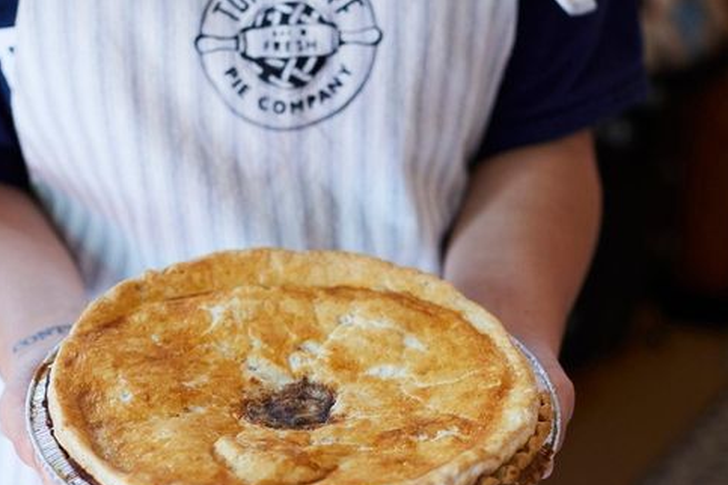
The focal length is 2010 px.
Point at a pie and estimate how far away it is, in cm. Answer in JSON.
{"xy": [296, 398], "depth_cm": 102.5}
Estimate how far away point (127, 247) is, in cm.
119.2
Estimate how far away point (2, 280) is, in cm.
111.5
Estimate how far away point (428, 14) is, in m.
1.14
